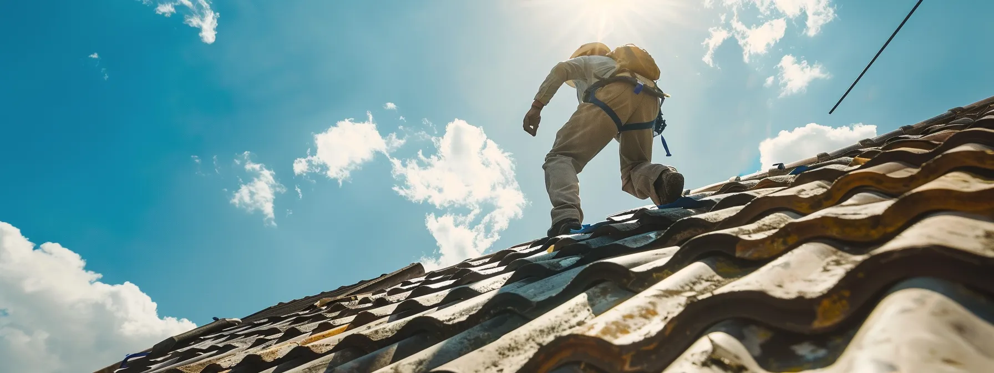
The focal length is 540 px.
Tell me the distance from the viewpoint to the safety harness. [metres] Number only. 3.89
Tell me the distance from the viewpoint to the person on roof. [metres] Number only. 3.92
Tell me the distance from the viewpoint to the work trousers. [metres] Number only. 3.96
Tell me the distance from the viewpoint to pixel (x=969, y=278). [metres] Number only. 1.26
Tell me the distance from the viewpoint to pixel (x=841, y=312). [metres] Number only. 1.30
